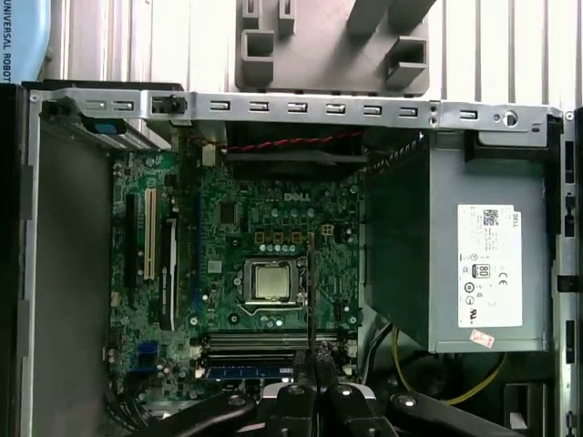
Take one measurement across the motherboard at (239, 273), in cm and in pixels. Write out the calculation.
True size ≈ 24.4 cm
Opposite edges: (111, 270), (358, 276)
Apparent size = √((358 - 111)² + (276 - 270)²) = 247 px
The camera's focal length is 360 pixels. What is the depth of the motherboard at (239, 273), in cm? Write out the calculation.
Distance = focal length · true size / apparent size = 360 · 24.4 / 247 = 35.6 cm
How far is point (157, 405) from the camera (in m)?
0.35
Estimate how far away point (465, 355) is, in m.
0.36
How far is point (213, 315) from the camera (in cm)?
35.6
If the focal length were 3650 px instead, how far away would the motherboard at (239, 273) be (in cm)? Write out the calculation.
Distance = focal length · true size / apparent size = 3650 · 24.4 / 247 = 360.6 cm
